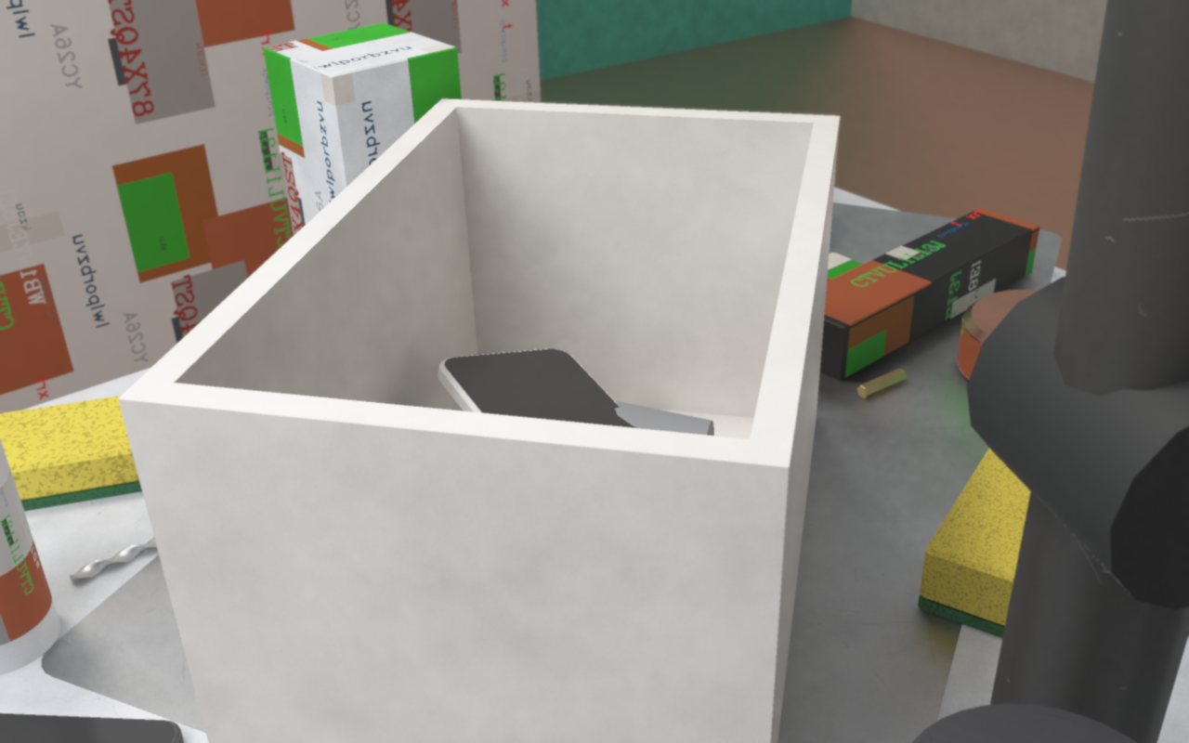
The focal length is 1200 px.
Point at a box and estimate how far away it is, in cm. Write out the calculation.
Pixel: (921, 287)
Edges: (900, 246), (942, 321)
Size in pixels = √((942 - 900)² + (321 - 246)²) = 86 px
Real size ≈ 5.6 cm
Distance = focal length · real size / size in pixels = 1200 · 5.6 / 86 = 78.1 cm
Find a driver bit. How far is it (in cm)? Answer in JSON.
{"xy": [881, 383], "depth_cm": 67.6}
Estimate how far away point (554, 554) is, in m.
0.353
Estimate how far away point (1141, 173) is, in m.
0.265
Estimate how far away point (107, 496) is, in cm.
60.9
